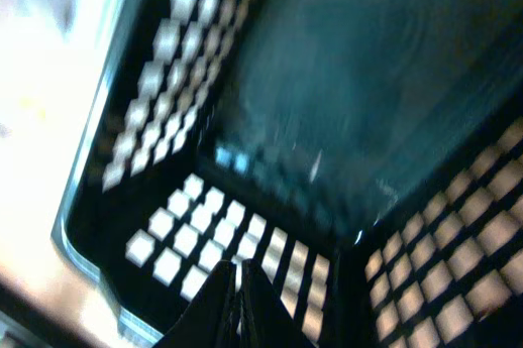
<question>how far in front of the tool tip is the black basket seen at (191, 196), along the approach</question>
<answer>5.9 centimeters</answer>
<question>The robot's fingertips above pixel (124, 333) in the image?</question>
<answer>Yes</answer>
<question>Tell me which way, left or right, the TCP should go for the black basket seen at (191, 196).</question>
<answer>Left</answer>
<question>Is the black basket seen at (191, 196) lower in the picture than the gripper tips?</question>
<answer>No</answer>
